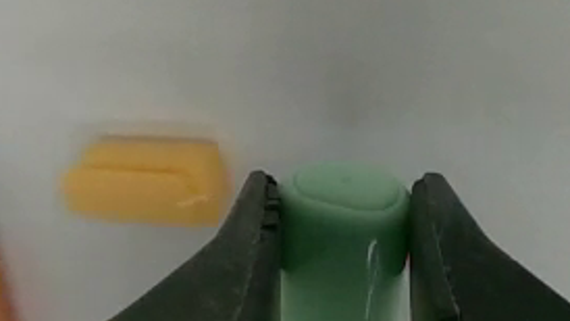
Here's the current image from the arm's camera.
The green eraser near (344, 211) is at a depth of 12.9 centimeters.
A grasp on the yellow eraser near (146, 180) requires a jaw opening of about 2.4 centimeters.
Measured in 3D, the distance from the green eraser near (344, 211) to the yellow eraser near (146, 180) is 10.3 centimeters.
